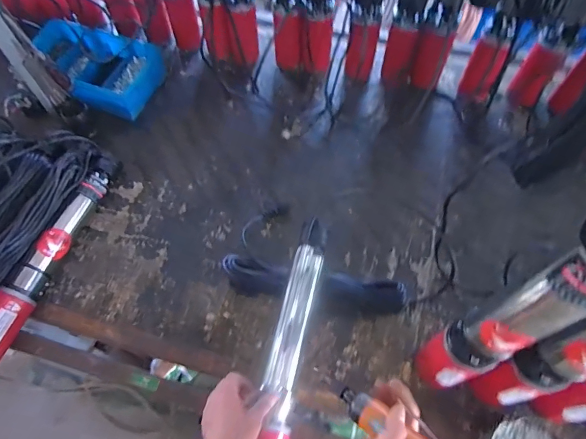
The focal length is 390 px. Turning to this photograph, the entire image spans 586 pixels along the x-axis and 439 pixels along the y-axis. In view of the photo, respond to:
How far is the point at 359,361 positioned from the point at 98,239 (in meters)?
0.605

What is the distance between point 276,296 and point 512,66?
826 millimetres

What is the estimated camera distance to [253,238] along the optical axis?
0.842 m

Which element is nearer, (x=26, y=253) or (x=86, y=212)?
(x=26, y=253)

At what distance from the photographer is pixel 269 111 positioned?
3.370ft

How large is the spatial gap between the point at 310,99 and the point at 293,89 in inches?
2.43

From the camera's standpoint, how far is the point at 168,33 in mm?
1103

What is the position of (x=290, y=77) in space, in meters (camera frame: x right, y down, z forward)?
(-0.010, -0.391, 1.111)

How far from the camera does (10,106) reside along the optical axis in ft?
3.118

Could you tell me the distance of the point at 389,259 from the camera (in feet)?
2.672

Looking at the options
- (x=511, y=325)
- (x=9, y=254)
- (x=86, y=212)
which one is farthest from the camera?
(x=86, y=212)

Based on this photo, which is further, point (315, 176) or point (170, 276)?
point (315, 176)

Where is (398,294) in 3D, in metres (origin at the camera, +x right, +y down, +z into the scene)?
(0.190, 0.137, 0.710)

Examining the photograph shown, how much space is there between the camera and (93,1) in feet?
3.619

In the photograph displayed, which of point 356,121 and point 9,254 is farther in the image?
point 356,121

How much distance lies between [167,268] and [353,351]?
40.9 centimetres

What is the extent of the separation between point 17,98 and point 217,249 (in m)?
0.666

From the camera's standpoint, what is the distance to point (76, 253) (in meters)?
0.811

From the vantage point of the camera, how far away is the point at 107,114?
38.65 inches

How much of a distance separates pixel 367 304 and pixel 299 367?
0.598 ft

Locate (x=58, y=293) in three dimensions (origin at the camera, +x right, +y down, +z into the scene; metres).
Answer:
(-0.481, 0.151, 0.766)

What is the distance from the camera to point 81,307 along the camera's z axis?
0.747m

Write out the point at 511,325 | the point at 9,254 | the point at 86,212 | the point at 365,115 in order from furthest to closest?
the point at 365,115, the point at 86,212, the point at 9,254, the point at 511,325
